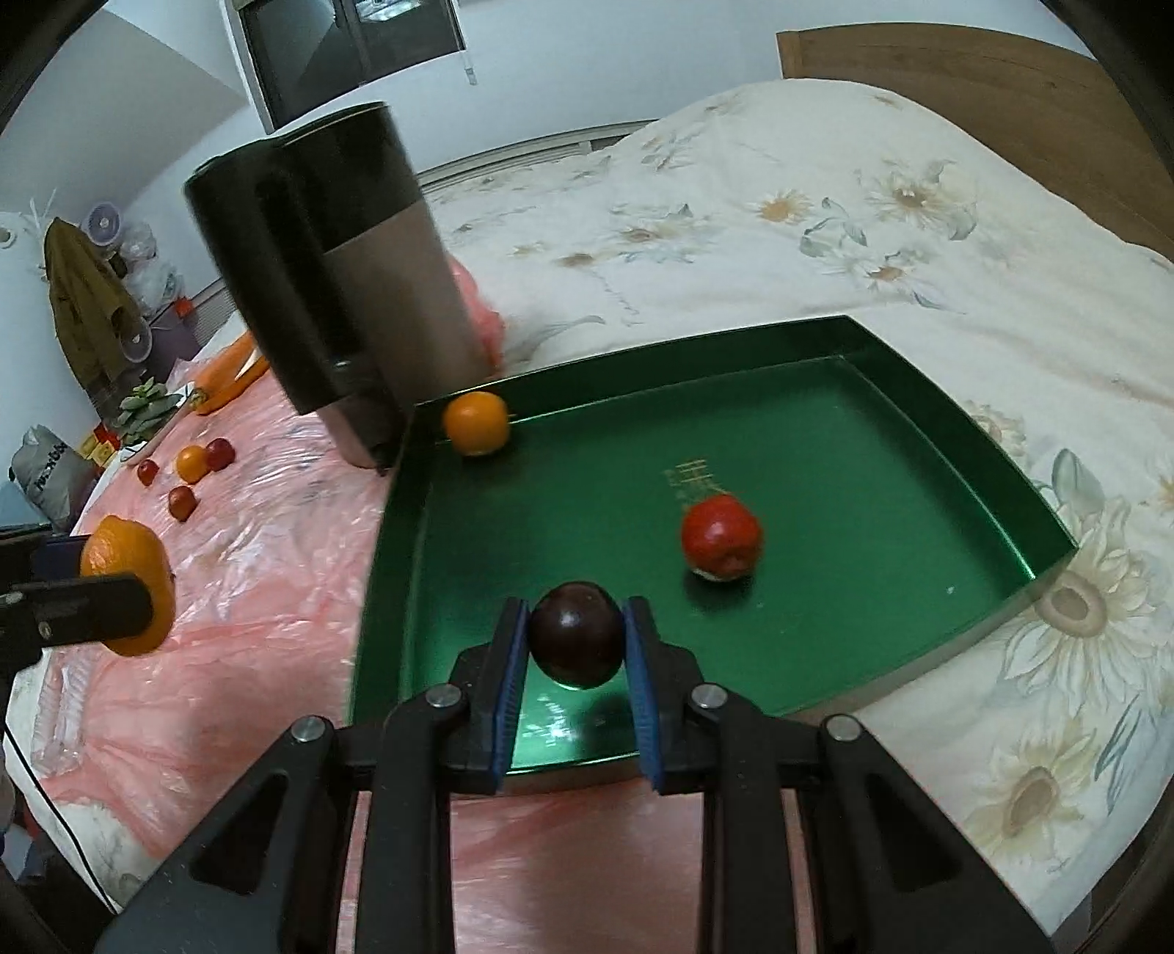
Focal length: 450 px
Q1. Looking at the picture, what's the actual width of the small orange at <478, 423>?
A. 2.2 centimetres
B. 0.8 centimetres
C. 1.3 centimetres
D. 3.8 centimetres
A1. D

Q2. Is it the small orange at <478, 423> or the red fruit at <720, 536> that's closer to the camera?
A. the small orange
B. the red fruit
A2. B

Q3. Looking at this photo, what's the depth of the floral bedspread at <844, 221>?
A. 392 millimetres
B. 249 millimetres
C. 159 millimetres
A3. A

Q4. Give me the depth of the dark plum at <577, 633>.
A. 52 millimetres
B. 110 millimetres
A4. B

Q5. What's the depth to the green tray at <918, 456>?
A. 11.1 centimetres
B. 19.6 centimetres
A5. B

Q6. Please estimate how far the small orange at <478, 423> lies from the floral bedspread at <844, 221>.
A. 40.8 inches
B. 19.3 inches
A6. B

